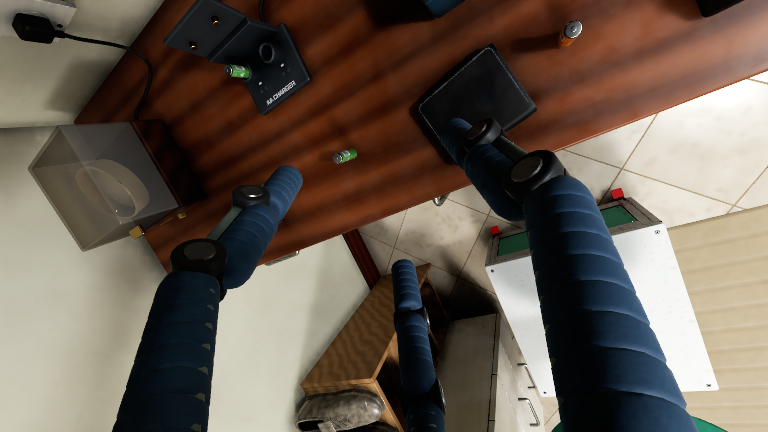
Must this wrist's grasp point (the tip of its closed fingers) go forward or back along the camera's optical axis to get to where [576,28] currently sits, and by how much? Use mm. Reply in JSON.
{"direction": "forward", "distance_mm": 111}

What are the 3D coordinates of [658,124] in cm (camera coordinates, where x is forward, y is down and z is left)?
(97.8, -29.4, -88.3)

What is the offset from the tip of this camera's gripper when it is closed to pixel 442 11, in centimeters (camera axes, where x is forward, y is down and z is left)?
(17.5, -22.5, -6.7)

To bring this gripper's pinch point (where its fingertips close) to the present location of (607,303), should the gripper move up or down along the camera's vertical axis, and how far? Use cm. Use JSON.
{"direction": "down", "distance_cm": 1.9}

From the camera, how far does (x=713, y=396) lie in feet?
3.847

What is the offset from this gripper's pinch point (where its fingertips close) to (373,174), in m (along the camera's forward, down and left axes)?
(0.290, -0.057, 0.015)

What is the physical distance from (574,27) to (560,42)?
36 millimetres

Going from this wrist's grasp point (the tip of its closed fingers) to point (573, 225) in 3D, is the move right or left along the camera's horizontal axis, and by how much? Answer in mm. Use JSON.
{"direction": "right", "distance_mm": 39}

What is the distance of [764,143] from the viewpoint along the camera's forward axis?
2.962ft

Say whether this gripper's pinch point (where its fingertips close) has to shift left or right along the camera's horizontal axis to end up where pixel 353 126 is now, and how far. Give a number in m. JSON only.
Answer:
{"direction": "left", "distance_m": 0.044}

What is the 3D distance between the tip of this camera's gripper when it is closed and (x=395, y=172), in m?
0.282

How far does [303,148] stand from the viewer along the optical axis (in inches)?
19.18

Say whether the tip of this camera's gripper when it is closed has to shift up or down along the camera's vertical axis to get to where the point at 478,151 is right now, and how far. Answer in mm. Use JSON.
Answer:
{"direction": "up", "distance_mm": 18}

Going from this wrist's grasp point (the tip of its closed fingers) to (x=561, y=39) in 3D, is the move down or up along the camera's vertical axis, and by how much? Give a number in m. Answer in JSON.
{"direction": "up", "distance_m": 0.171}

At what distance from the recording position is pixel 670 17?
0.946 ft

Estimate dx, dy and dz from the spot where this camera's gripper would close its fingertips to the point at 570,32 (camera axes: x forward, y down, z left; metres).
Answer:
(0.115, -0.165, -0.174)

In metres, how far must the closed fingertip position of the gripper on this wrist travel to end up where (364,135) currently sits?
0.298

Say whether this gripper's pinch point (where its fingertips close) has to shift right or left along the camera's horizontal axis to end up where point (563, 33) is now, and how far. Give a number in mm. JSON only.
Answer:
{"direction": "right", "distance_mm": 170}
